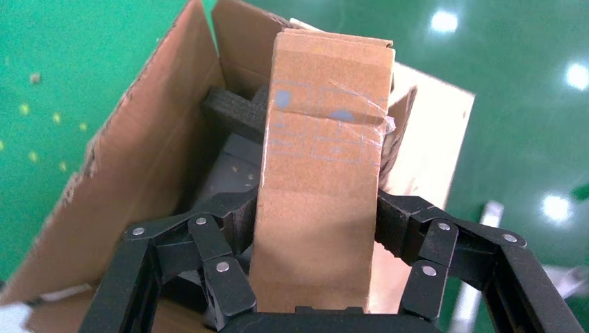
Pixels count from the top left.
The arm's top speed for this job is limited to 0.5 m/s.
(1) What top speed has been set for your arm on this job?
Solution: The arm's top speed is set to 0.5 m/s.
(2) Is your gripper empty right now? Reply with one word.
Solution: No
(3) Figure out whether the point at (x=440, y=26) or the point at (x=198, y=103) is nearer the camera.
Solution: The point at (x=198, y=103)
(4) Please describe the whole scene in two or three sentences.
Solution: A black two-fingered gripper is holding a brown cardboard item with faint bluish marks near its top. Behind it is an open cardboard box with dark objects inside. The surface around them is green, with bright light reflections on the right.
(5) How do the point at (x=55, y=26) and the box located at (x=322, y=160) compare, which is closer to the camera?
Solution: The box located at (x=322, y=160)
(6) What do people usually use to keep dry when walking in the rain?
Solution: An umbrella or raincoat
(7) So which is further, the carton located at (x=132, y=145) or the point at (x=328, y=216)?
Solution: The carton located at (x=132, y=145)
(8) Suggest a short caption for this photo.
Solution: Gripper holding a piece of brown cardboard
